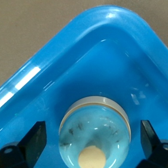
measured fingertip distance to the bell at x=94, y=130	3.6cm
